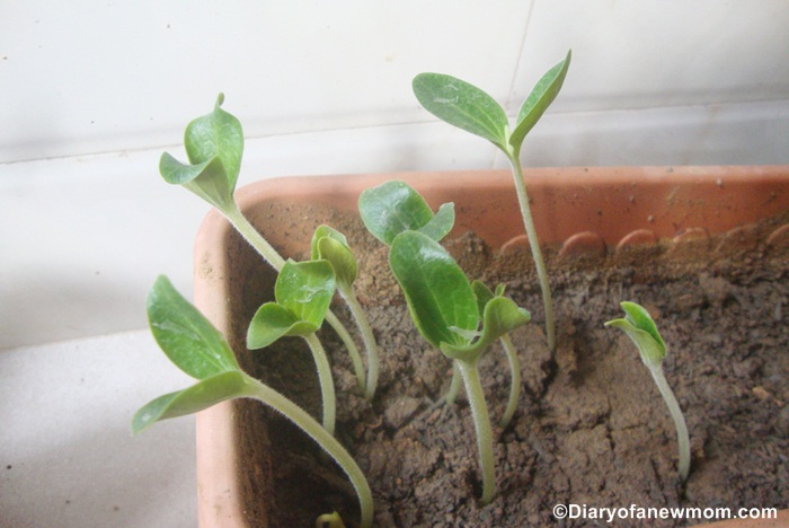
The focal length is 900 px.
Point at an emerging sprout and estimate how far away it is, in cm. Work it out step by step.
Location: (498, 133)
Edge pixels: (464, 81), (555, 348)
Span in the image = √((555 − 464)² + (348 − 81)²) = 282 px
Actual span ≈ 9.6 cm
Distance from the camera = focal length × actual span / span in the image = 900 × 9.6 / 282 = 30.6 cm
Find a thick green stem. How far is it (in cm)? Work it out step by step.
Location: (534, 249)
Edge pixels: (514, 155), (555, 349)
Span in the image = √((555 − 514)² + (349 − 155)²) = 198 px
Actual span ≈ 7.3 cm
Distance from the camera = focal length × actual span / span in the image = 900 × 7.3 / 198 = 33.2 cm
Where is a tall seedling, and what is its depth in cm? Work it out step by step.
Location: (220, 186)
Edge pixels: (188, 125), (364, 389)
Span in the image = √((364 − 188)² + (389 − 125)²) = 317 px
Actual span ≈ 10.0 cm
Distance from the camera = focal length × actual span / span in the image = 900 × 10.0 / 317 = 28.4 cm
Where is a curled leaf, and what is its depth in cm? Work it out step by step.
Location: (186, 333)
Edge pixels: (150, 289), (219, 372)
Span in the image = √((219 − 150)² + (372 − 289)²) = 108 px
Actual span ≈ 2.9 cm
Distance from the camera = focal length × actual span / span in the image = 900 × 2.9 / 108 = 24.2 cm
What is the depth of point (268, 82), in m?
0.37
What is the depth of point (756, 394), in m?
0.35
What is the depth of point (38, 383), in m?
0.45
